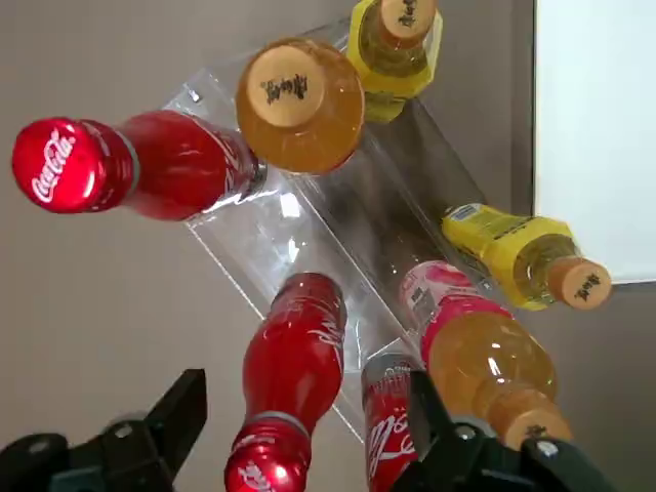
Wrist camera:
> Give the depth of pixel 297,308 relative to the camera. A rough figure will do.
22 centimeters.
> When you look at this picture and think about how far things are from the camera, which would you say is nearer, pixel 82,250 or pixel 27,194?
Pixel 27,194.
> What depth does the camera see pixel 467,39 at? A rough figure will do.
41 centimeters.
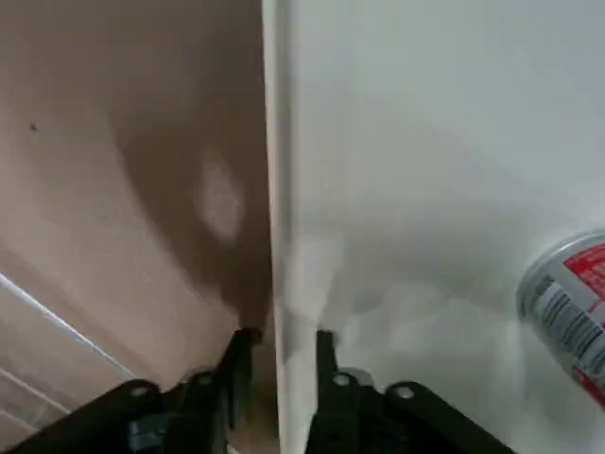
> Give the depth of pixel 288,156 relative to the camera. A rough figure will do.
12 centimeters.
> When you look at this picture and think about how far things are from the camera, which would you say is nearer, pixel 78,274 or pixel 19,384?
Pixel 78,274.
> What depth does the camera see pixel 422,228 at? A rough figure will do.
13 centimeters.
